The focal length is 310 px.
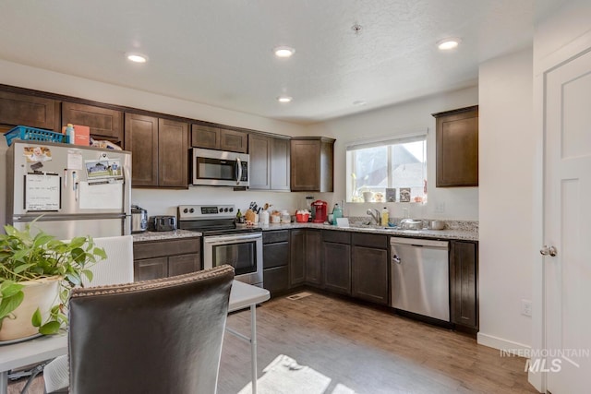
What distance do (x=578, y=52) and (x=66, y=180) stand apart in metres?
3.56

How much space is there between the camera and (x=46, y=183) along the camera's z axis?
2.40m

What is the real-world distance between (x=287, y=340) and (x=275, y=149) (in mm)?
2642

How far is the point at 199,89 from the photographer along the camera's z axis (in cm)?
347

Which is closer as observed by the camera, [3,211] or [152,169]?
[3,211]

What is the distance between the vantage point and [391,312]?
11.4 ft

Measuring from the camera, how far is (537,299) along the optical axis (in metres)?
2.05

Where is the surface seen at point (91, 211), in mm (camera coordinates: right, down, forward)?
(-1690, 123, 2600)

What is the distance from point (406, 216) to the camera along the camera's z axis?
3967mm

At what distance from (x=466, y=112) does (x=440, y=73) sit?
1.55 ft

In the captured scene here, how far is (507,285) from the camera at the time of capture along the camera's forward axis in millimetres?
2582

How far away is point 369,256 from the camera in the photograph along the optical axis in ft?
11.8

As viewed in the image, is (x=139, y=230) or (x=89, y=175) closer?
(x=89, y=175)

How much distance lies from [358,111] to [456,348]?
305cm

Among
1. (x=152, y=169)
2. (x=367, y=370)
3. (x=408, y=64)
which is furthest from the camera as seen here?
(x=152, y=169)

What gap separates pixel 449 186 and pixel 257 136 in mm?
2494

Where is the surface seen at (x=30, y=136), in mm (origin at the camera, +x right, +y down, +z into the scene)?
(-2067, -476, 2447)

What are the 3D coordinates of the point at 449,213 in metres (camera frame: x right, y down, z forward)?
(1.76, 0.19, 3.58)

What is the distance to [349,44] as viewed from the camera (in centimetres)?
244

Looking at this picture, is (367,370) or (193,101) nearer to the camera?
(367,370)

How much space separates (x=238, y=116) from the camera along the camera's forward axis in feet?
14.5

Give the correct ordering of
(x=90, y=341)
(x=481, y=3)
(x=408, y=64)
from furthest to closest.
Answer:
(x=408, y=64), (x=481, y=3), (x=90, y=341)

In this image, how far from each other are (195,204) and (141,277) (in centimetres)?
128
